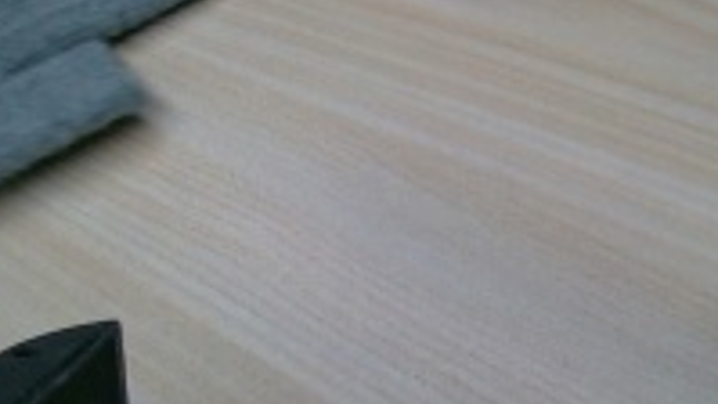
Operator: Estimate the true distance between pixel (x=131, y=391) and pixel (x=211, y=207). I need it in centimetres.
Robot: 4.0 centimetres
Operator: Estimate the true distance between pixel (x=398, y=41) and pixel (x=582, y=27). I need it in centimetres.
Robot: 4.2 centimetres
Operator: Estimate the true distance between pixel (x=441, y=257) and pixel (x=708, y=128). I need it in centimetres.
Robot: 6.2 centimetres
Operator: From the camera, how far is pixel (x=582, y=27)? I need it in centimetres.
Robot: 17.9 centimetres
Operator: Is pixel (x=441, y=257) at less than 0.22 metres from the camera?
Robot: yes
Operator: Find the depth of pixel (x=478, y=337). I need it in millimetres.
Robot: 135 millimetres
